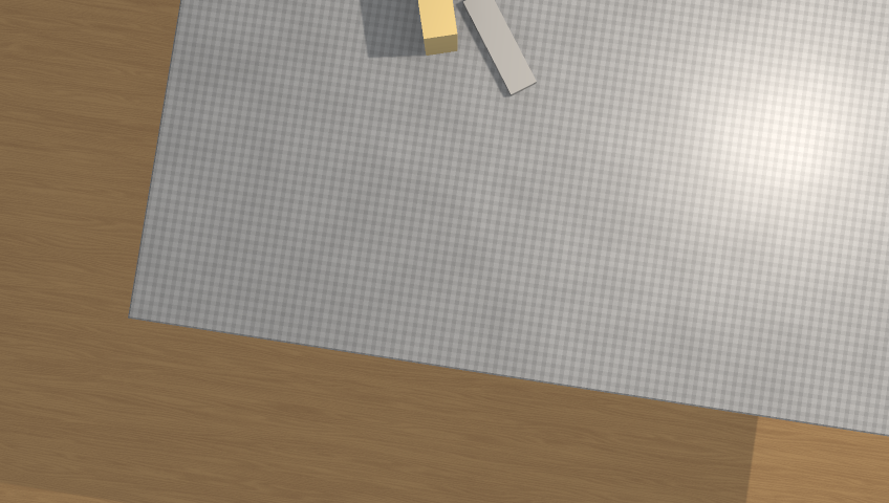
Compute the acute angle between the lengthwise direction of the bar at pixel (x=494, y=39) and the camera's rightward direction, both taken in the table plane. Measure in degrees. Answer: 63°.
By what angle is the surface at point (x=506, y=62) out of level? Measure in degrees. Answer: 0°.
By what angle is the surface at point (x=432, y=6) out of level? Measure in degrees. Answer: 0°.
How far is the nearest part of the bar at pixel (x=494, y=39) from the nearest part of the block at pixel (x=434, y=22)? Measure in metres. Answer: 0.013 m.
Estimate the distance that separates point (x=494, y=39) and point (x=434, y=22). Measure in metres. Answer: 0.086 m.
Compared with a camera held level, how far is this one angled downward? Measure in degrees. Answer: 88°.
